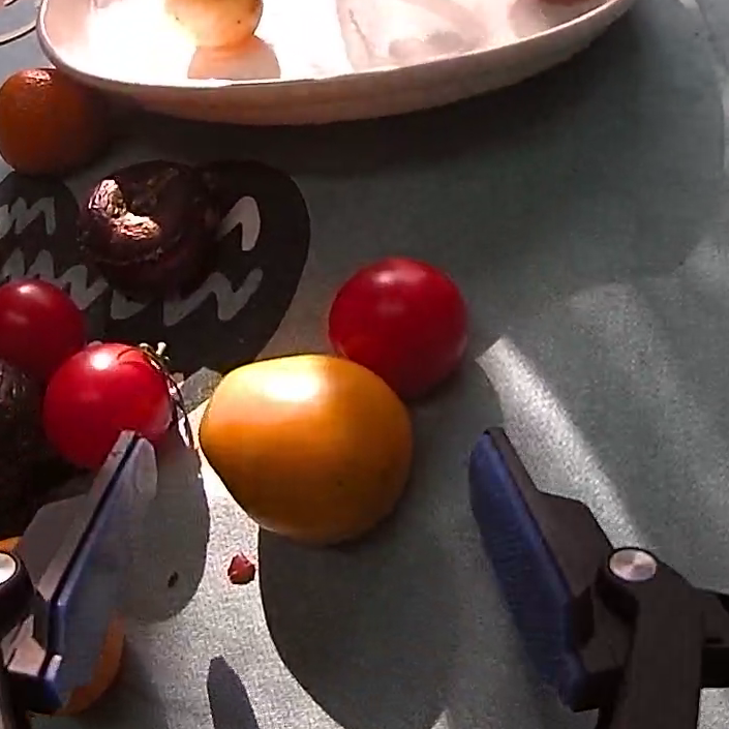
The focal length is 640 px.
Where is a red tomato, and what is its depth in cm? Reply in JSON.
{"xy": [396, 322], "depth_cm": 13.2}
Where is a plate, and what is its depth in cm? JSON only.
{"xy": [396, 0], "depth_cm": 24.1}
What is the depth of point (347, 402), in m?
0.115
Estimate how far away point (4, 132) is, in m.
0.205
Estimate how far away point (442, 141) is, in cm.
19.3
